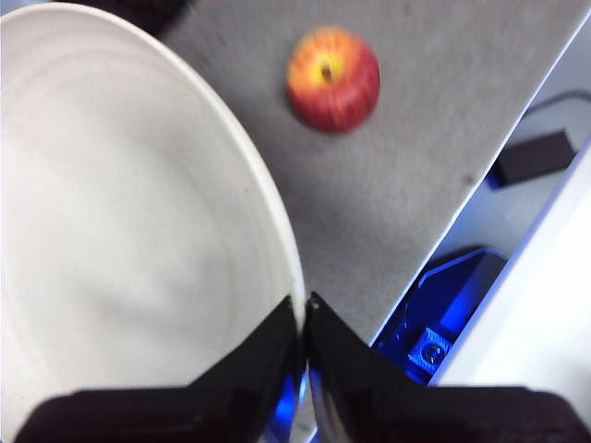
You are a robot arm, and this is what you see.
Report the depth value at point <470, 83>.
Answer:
35.2 cm
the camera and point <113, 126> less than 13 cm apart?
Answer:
no
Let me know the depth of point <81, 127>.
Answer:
17.3 cm
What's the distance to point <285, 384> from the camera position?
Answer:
10.0 cm
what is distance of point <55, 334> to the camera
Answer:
20.2 cm
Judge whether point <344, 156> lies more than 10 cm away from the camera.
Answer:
yes
